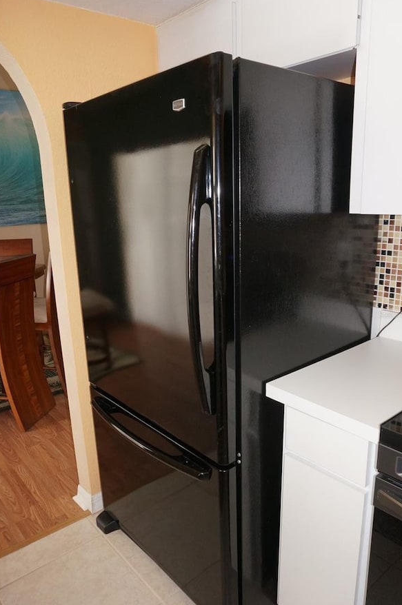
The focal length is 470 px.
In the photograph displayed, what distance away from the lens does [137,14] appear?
181 centimetres

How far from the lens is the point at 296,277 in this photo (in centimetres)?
144

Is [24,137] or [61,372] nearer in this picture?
[61,372]

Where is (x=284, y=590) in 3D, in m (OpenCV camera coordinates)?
(0.28, 0.98, 1.56)

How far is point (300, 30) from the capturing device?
1439 millimetres

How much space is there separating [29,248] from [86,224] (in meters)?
2.47

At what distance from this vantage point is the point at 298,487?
1413mm

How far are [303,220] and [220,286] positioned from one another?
38cm

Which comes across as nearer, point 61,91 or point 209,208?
point 209,208

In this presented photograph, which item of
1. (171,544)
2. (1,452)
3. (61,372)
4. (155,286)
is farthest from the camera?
(61,372)

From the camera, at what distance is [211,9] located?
1.67 meters

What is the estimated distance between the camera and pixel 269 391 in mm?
1410

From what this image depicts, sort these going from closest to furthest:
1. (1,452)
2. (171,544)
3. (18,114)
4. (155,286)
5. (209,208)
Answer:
(209,208), (155,286), (171,544), (1,452), (18,114)

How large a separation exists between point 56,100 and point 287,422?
1.42m

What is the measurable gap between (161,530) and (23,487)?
1050mm

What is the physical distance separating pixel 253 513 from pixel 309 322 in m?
0.64

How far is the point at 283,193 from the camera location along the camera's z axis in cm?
134

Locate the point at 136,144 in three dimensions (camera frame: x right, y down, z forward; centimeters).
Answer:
(-19, -46, 136)

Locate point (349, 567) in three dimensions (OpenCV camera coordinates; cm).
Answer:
(42, 75, 131)

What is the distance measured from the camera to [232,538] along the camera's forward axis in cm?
144

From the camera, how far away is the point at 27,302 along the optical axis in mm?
3123

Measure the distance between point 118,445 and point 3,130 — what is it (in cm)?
360

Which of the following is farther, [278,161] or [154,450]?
[154,450]
